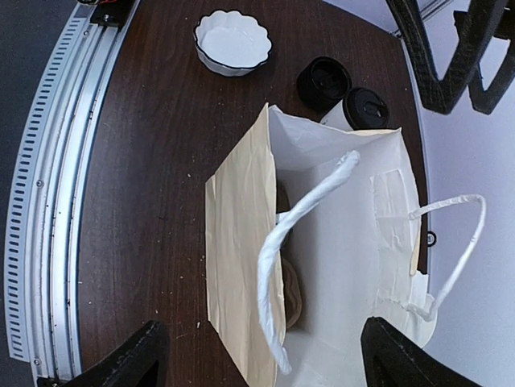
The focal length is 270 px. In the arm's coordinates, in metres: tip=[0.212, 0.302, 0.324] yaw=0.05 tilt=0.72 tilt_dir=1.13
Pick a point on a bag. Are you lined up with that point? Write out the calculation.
Bag: at (355, 241)
Spot straight below the gripper: (184, 271)
Error right in the picture ~ 0.156 m
Error up in the picture ~ 0.038 m
Picture right, in the arm's axes = (cos(yaw), sin(yaw)) = (cos(0.05), sin(0.05)) = (0.999, 0.050)
Picture up, in the arm's axes = (-sin(yaw), cos(yaw)) = (-0.050, 0.999)
Move = error right * picture right + error up * picture up = 0.156 * (0.999, 0.050) + 0.038 * (-0.050, 0.999) = (0.154, 0.046) m
Goal = tip + move = (0.212, 0.302) + (0.154, 0.046) = (0.366, 0.348) m
Length of the move = sqrt(0.154**2 + 0.046**2) = 0.161 m
Lined up (within 0.02 m)? 0.161 >= 0.02, so no
